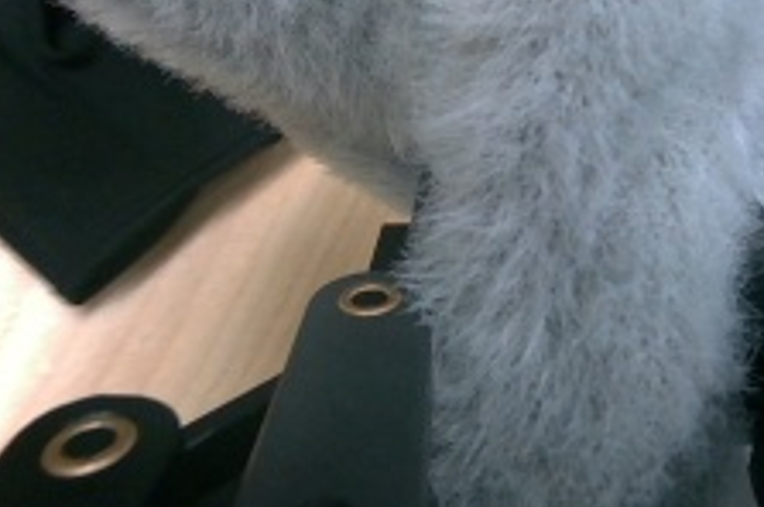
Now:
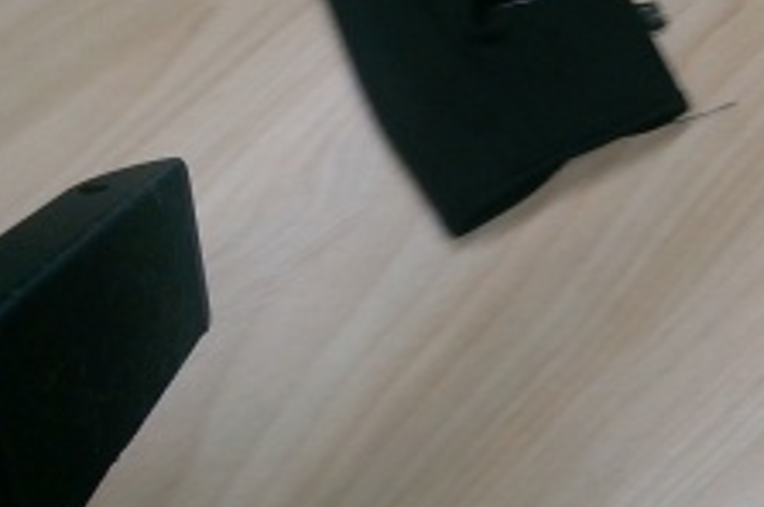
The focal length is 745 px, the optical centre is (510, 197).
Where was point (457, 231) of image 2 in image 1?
[75, 298]
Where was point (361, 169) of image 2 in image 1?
out of view
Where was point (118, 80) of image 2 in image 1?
out of view
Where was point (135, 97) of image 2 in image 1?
out of view
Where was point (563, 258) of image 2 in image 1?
[216, 298]
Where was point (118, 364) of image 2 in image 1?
on the gripper
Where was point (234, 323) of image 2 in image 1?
out of view
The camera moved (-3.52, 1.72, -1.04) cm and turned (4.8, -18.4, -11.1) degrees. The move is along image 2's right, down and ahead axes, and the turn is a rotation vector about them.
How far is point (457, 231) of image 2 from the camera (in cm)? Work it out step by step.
Same point in image 1: (75, 298)
Lens distortion: small
Corrected for the turn = (75, 298) rotated by (-4.8, 18.4, 11.1) degrees = (334, 291)
Disparity in x = 334 - 457 = -123 px
Pixels from centre = 334 - 510 = -176 px
Depth = (focal length · move right - pixels from centre · move ahead) / disparity = (745 · (-3.52) - (-176) · (-1.04)) / (-123) = (-2622.4 - 183.04) / (-123) = -2805.44 / (-123) = 22.8 cm
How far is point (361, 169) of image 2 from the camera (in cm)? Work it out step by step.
Same point in image 1: out of view, so can't triangulate
Depth by eye ≈ 23.6 cm
